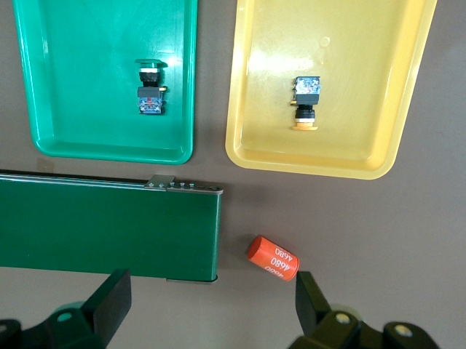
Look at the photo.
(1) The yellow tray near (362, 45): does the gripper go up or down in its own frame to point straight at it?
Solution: up
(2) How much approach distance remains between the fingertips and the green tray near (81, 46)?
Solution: ~0.287 m
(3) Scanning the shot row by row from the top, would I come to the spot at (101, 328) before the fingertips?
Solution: no
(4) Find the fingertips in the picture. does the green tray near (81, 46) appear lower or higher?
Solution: higher
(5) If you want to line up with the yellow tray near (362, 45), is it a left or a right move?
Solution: right
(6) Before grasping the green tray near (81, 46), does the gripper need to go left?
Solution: yes
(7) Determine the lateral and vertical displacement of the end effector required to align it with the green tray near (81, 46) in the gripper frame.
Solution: left: 0.217 m, then up: 0.223 m
